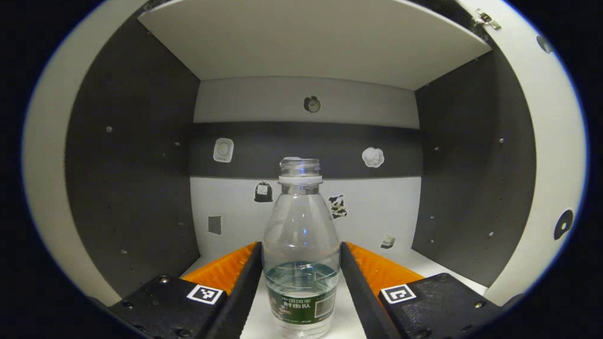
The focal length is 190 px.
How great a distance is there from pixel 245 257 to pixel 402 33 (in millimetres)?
340

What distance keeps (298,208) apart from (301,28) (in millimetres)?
250

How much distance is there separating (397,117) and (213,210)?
437mm

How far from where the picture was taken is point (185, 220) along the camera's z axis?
30.1 centimetres

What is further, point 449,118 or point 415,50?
point 449,118

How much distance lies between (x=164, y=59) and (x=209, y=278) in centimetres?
31.4

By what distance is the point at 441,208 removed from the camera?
29.9 cm

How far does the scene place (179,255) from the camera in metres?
0.258

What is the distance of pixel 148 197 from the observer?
7.77 inches

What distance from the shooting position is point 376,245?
371mm

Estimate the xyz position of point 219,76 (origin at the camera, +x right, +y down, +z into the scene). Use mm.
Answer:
(-166, -210, 315)

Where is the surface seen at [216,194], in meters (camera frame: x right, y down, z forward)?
(-0.160, 0.055, 0.332)

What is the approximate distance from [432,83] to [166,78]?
1.654 feet

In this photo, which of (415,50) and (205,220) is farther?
(205,220)

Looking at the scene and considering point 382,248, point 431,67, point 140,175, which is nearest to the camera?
point 140,175

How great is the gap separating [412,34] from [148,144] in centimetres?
40.5

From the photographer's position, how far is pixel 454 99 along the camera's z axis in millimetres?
247

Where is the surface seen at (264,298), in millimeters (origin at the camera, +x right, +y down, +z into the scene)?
(-57, 232, 232)

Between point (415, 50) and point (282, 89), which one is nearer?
point (415, 50)

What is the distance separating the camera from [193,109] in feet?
1.043

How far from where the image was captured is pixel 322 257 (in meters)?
0.114

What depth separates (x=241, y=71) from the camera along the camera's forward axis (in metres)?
0.308

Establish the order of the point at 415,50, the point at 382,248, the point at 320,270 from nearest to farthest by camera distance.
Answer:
the point at 320,270
the point at 415,50
the point at 382,248
